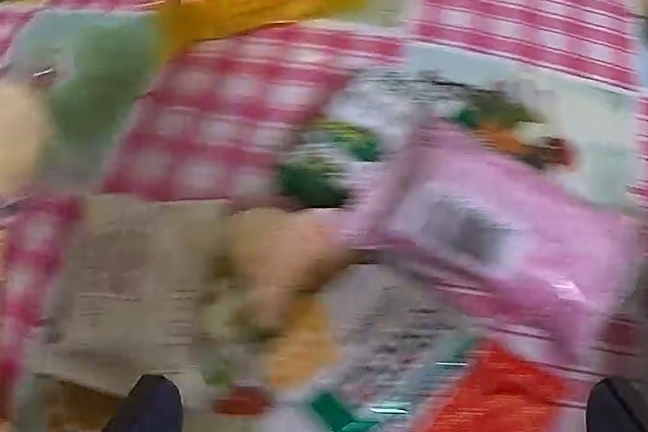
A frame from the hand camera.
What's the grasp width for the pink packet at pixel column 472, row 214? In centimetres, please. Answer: It's about 5 cm across.
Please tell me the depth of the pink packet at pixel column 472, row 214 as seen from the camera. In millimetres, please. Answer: It's roughly 183 mm from the lens.
